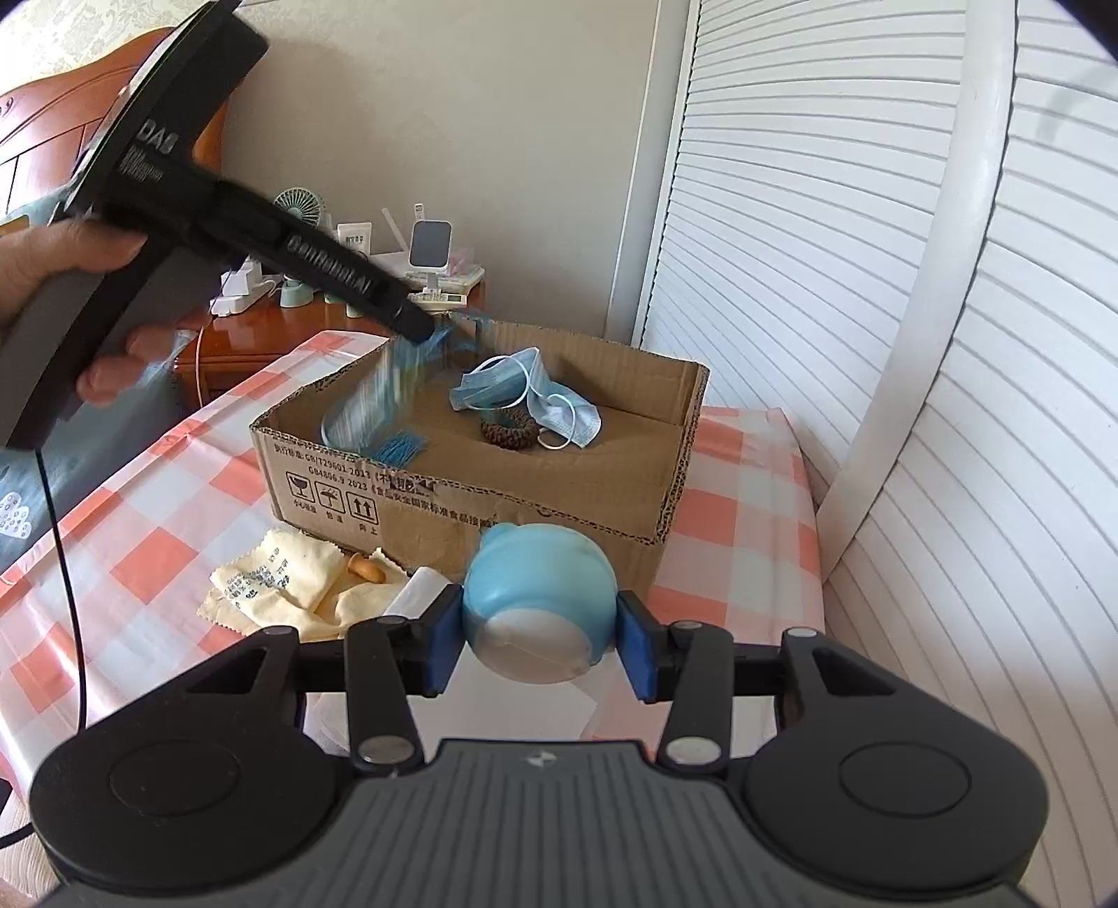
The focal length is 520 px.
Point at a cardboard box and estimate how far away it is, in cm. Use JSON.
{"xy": [615, 489], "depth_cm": 36.5}
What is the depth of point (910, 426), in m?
0.30
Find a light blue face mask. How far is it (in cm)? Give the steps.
Pixel: (502, 383)
Endpoints: (474, 370), (600, 422)
Size in the image = sqrt((600 - 474)^2 + (422 - 370)^2) = 136 px
Real size ≈ 11.0 cm
Distance from the camera = focal length * real size / size in the image = 520 * 11.0 / 136 = 42.1 cm
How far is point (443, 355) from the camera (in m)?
0.49
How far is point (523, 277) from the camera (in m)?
1.03
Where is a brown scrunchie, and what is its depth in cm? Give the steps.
Pixel: (510, 430)
Endpoints: (482, 435), (537, 424)
Size in the image = sqrt((537 - 482)^2 + (435 - 424)^2) = 56 px
Real size ≈ 4.3 cm
Distance from the camera = focal length * real size / size in the image = 520 * 4.3 / 56 = 39.9 cm
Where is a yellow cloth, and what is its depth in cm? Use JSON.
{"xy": [297, 581], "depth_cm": 28.1}
